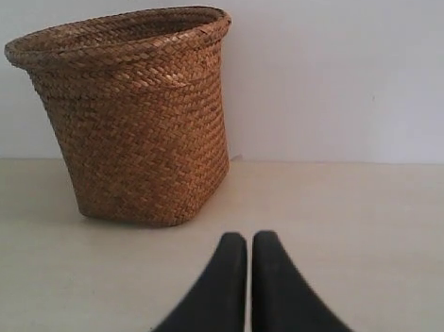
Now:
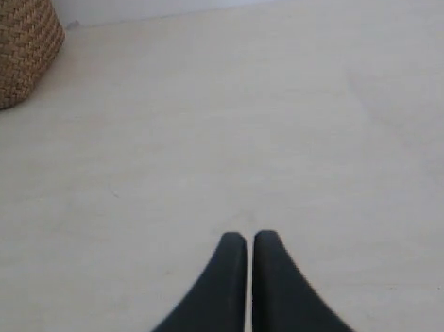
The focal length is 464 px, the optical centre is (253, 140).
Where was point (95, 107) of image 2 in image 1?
hidden
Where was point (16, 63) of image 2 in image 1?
[191, 190]
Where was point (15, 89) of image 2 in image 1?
[184, 211]
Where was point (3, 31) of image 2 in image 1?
[188, 162]
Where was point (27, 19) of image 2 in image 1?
[208, 154]
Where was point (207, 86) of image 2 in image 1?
[354, 240]
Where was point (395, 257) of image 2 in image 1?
out of view
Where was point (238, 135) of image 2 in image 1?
[383, 302]
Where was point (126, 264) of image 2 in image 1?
out of view
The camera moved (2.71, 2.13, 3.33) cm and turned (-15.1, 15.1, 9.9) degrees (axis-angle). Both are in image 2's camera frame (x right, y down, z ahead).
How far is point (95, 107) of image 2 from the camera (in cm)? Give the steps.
Same point in image 1: hidden, so can't triangulate
Depth by eye: about 48.7 cm
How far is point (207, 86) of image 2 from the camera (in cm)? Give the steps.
Same point in image 1: (354, 240)
Lens distortion: small
Corrected for the turn = (354, 240) rotated by (15.1, -15.1, -9.9) degrees = (234, 108)
Parallax in x = 234 - 207 = 27 px
Pixels from centre = 234 - 253 = -19 px
Depth = (focal length * move right - pixels from centre * move ahead) / parallax = (464 * 2.71 - (-19) * 3.33) / 27 = (1257.44 - (-63.27)) / 27 = 1320.71 / 27 = 48.9 cm
